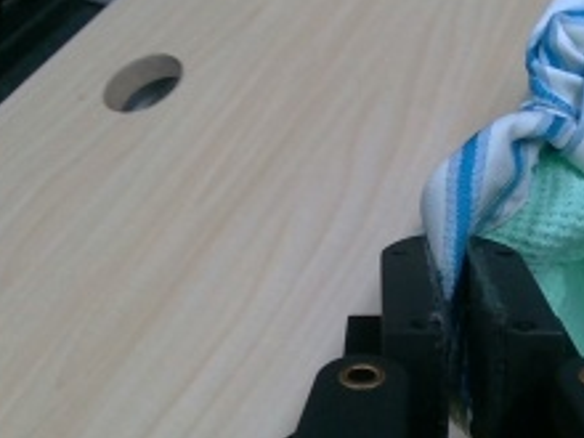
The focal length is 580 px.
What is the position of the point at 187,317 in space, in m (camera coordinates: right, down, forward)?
(-0.043, 0.042, 0.256)

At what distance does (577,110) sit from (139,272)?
0.222 metres

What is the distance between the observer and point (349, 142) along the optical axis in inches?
11.27

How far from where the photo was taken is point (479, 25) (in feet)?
1.007

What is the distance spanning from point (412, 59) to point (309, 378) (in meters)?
0.180

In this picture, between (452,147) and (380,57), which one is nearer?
(452,147)

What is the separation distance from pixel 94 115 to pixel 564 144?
1.024 feet

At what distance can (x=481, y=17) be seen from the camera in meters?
0.310

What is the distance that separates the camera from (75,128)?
359mm

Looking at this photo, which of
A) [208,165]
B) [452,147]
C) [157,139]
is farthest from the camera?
[157,139]

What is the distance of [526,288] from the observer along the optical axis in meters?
0.078

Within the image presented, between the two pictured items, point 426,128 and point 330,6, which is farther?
point 330,6

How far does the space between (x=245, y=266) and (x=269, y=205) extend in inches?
1.31

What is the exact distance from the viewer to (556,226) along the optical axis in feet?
0.306

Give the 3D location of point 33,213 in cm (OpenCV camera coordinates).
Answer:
(-13.1, -0.2, 32.6)

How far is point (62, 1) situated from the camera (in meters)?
1.939

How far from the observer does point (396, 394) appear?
0.214 feet

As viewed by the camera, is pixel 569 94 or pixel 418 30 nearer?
pixel 569 94

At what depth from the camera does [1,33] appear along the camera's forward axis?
191.8 cm

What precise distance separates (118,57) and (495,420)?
0.368m

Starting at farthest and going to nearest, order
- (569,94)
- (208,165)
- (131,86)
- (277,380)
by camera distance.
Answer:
(131,86) → (208,165) → (277,380) → (569,94)

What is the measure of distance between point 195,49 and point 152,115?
55mm

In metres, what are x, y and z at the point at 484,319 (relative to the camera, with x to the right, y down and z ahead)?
(0.027, 0.014, 0.078)
